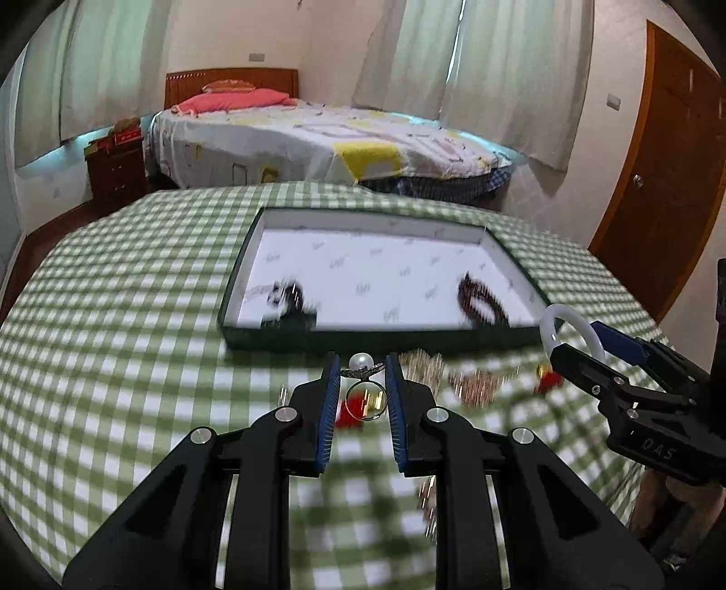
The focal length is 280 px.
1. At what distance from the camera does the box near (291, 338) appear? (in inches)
7.6
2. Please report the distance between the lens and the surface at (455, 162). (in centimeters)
98.4
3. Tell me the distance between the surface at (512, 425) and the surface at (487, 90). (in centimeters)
183.9
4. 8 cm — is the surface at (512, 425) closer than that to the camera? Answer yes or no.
no
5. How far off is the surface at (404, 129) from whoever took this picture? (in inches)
44.5
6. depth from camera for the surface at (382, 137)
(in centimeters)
75.7
